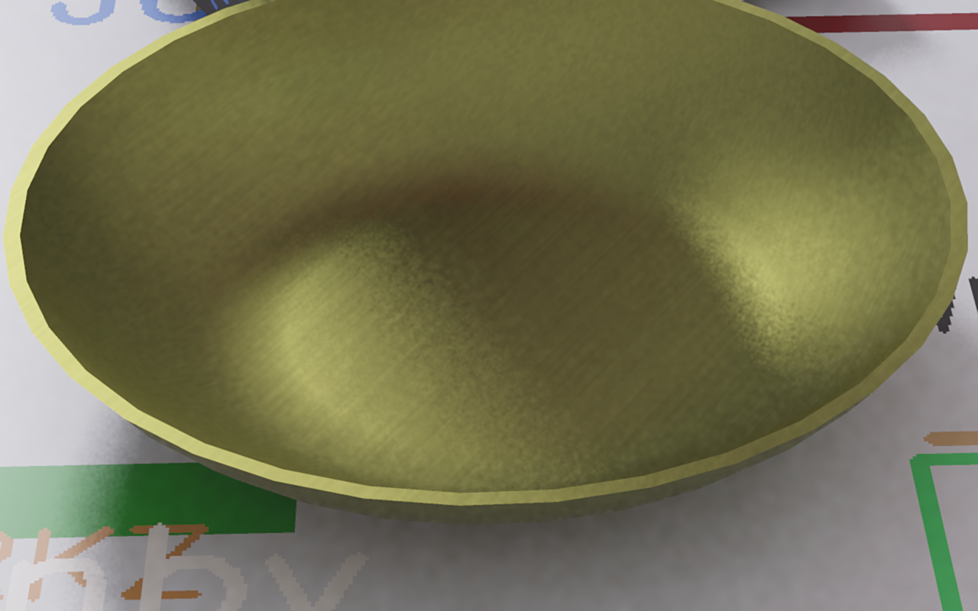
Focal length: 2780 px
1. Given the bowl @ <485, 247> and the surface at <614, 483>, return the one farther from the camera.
bowl @ <485, 247>
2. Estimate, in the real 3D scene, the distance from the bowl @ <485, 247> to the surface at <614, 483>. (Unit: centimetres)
11.2
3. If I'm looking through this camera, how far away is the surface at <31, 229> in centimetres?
49.8
